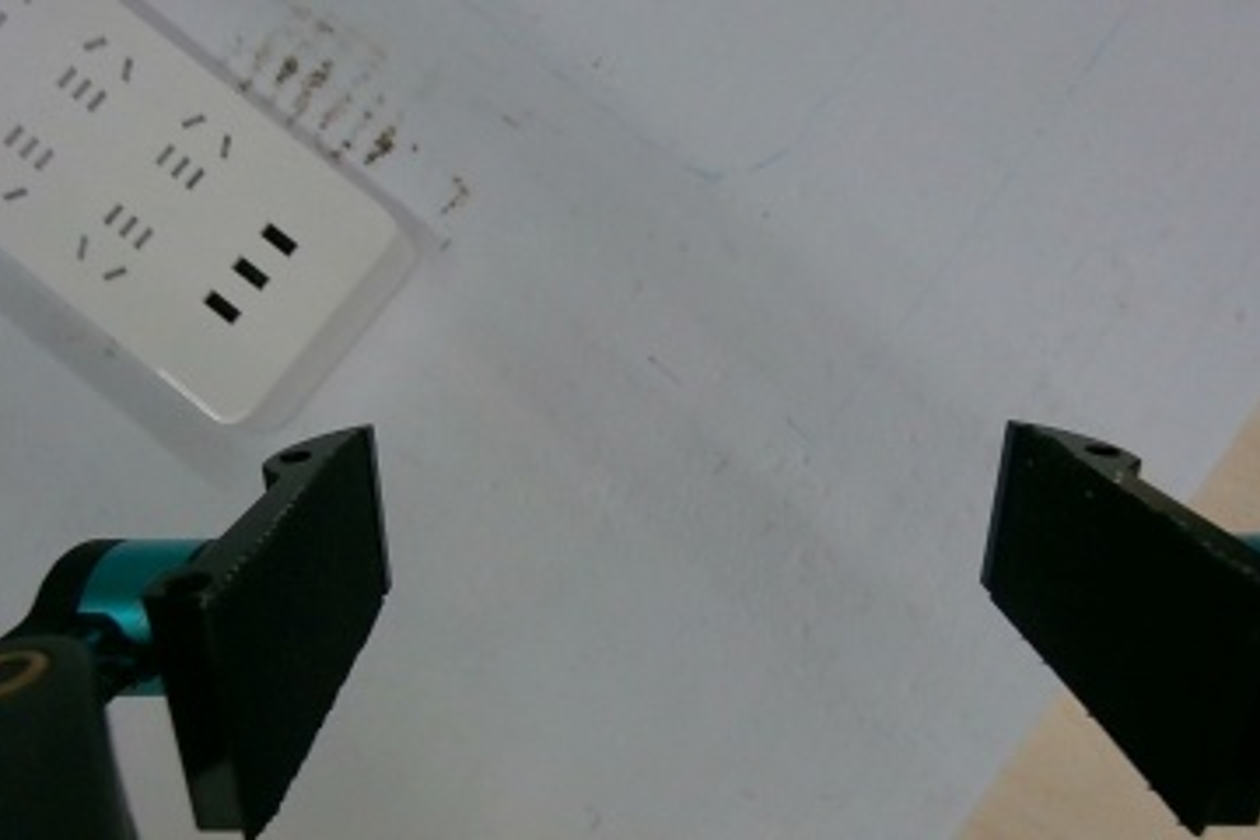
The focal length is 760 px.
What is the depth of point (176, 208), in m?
0.243
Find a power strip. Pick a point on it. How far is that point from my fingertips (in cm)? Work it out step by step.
Where the fingertips would meet: at (664, 463), depth: about 11.2 cm
Power strip: at (155, 201), depth: about 24.3 cm
Forward = object depth - fingertip depth = 24.3 - 11.2 = 13.1 cm
Right of the fingertips: about -15.3 cm
Down from the fingertips: about -7.7 cm
Total distance = sqrt(forward^2 + right^2 + down^2) = sqrt(13.1^2 + (-15.3)^2 + (-7.7)^2) = 21.6 cm
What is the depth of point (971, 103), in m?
0.282
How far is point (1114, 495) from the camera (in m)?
0.079
